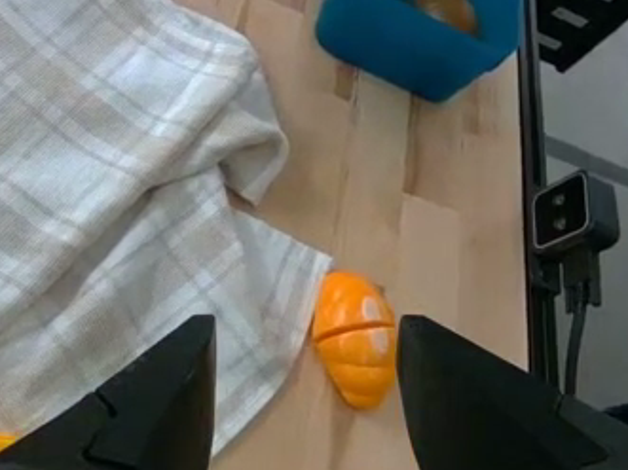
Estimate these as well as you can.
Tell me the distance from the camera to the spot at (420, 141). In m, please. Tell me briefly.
Looks like 0.434 m.
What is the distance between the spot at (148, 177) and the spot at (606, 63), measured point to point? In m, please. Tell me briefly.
It comes to 2.234 m.
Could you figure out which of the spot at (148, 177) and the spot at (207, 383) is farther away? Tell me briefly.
The spot at (148, 177) is further away.
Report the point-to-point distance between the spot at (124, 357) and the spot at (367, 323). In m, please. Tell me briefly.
Around 0.122 m.
